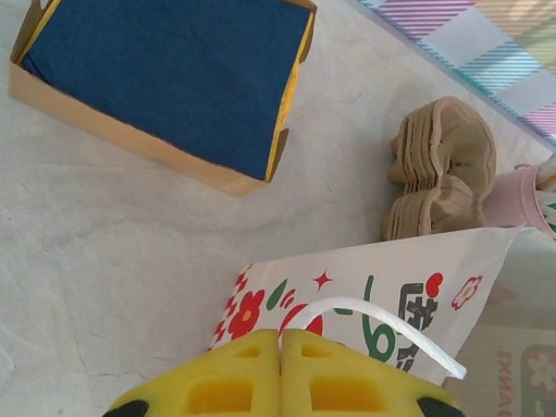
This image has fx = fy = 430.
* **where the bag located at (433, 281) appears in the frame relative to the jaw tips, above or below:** Above
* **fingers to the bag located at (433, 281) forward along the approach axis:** 2.9 in
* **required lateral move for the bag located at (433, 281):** Right
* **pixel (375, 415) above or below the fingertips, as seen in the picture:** Below
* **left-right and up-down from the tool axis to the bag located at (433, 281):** Right 2.5 in; down 1.5 in
